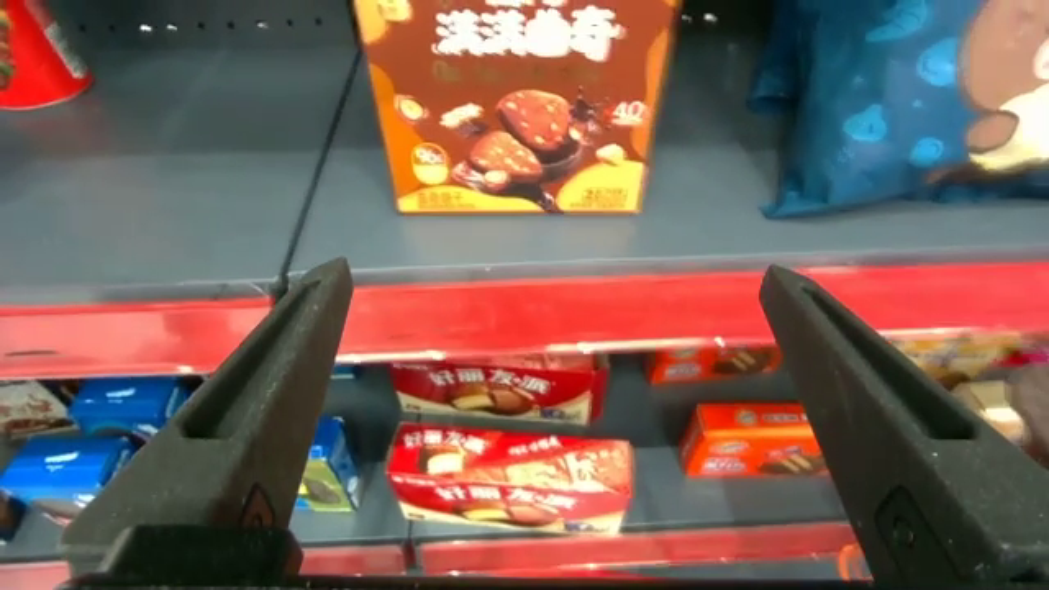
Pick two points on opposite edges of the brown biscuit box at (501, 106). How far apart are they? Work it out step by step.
True size ≈ 13.4 cm
Opposite edges: (377, 106), (658, 106)
Size in the image = 658 − 377 = 281 px
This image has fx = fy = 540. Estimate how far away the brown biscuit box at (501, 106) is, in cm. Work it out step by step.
Distance from the camera = focal length × true size / size in the image = 540 × 13.4 / 281 = 25.8 cm
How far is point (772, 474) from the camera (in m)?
0.596
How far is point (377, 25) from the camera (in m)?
0.226
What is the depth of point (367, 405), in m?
0.661
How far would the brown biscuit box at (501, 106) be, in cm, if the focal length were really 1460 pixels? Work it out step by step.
Distance from the camera = focal length × true size / size in the image = 1460 × 13.4 / 281 = 69.6 cm
